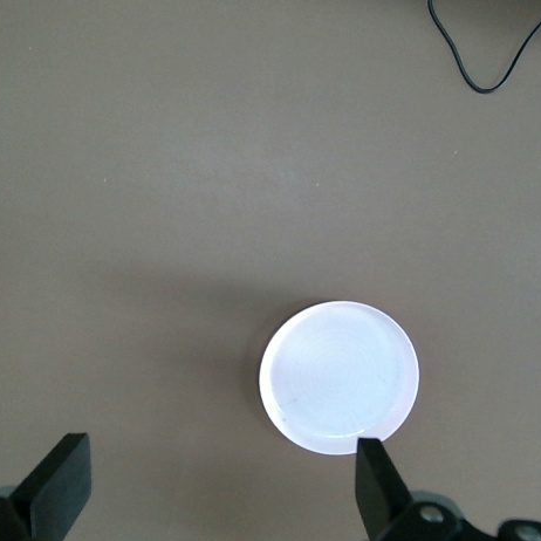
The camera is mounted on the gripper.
**how far do I still have to push forward to be even with the plate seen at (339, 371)
[m]**
About 0.362 meters along the axis.

**How far is the plate laterally from where the fingertips are, in m?**
0.111 meters to the right, more or less.

